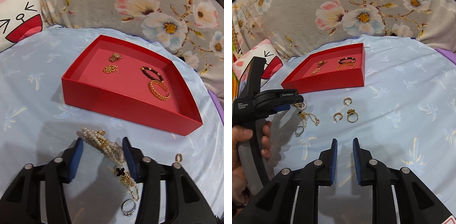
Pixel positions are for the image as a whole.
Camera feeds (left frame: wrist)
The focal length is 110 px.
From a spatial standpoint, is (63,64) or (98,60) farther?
(98,60)

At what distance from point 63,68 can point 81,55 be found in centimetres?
6.7

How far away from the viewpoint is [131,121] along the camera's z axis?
161 mm

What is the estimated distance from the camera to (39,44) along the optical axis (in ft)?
0.776

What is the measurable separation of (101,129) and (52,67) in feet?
0.557

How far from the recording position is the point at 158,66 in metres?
0.308

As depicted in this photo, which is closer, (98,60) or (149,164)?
(149,164)

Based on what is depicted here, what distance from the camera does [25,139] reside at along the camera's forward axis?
0.326ft

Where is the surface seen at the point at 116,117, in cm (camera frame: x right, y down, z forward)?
(0.7, 0.9, 15.8)

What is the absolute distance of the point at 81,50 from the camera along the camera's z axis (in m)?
0.255

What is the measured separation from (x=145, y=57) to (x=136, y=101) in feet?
0.803

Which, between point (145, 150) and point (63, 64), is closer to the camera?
point (145, 150)

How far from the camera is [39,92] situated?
14.6 centimetres

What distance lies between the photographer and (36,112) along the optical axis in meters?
0.126

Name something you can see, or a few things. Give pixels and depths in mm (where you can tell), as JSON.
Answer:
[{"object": "gold bangle", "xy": [158, 90]}, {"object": "gold chain", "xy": [131, 187]}, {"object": "dark bead bracelet", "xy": [151, 73]}, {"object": "black clover charm", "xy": [119, 171], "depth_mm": 114}, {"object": "silver ring", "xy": [128, 207]}, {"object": "red tray", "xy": [119, 107], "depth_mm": 137}]

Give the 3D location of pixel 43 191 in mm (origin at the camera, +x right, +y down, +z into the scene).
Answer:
(-73, 90, 75)

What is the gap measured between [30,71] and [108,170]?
238mm

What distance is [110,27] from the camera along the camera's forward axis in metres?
0.384
